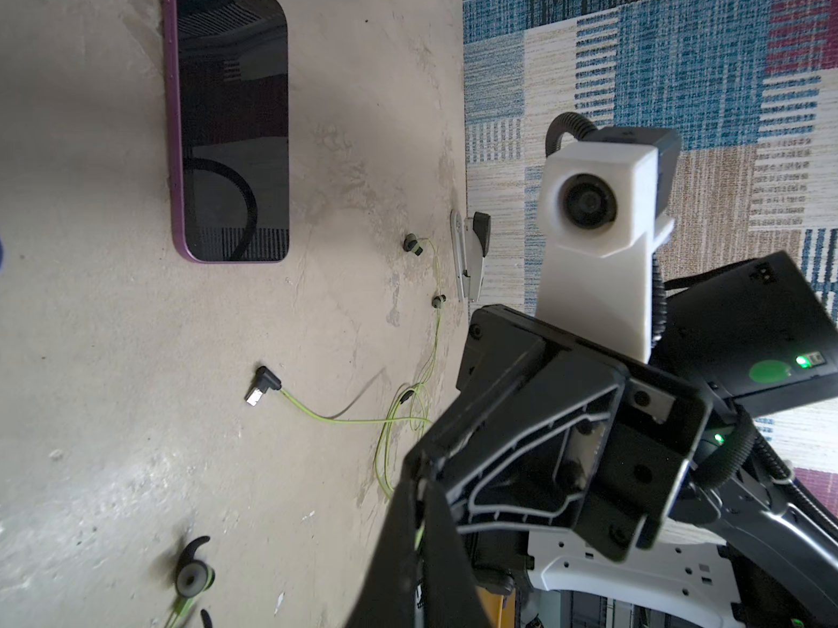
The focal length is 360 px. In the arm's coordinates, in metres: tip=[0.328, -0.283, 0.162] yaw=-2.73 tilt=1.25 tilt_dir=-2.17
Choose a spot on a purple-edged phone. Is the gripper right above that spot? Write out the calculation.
Purple-edged phone: at (225, 23)
Where the gripper would land: (106, 437)
Gap right in the image: about 0.036 m
Gap up in the image: about 0.190 m
Image right, in the arm's axes = (cos(yaw), sin(yaw)) = (cos(-2.73), sin(-2.73)) = (-0.916, -0.400)
Image up, in the arm's axes = (-sin(yaw), cos(yaw)) = (0.400, -0.916)
Move = gap right * image right + gap up * image up = 0.036 * (-0.916, -0.400) + 0.190 * (0.400, -0.916) = (0.043, -0.188) m
Goal = tip + move = (0.328, -0.283) + (0.043, -0.188) = (0.371, -0.471) m
Length of the move = sqrt(0.043^2 + (-0.188)^2) = 0.193 m
Lined up (within 0.02 m)? 0.193 >= 0.02, so no
